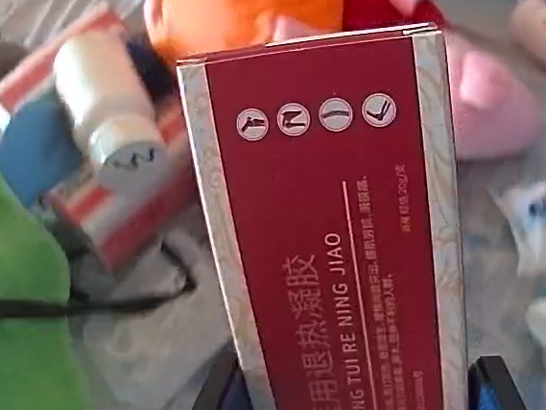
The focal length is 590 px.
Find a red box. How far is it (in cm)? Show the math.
Location: (344, 290)
Endpoints: (232, 334), (464, 311)
Apparent size = sqrt((464 - 232)**2 + (334 - 311)**2) = 233 px
Real size ~ 4.5 cm
Depth = focal length * real size / apparent size = 590 * 4.5 / 233 = 11.4 cm
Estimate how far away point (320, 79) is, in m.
0.097
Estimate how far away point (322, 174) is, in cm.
10.3
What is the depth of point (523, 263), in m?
0.313
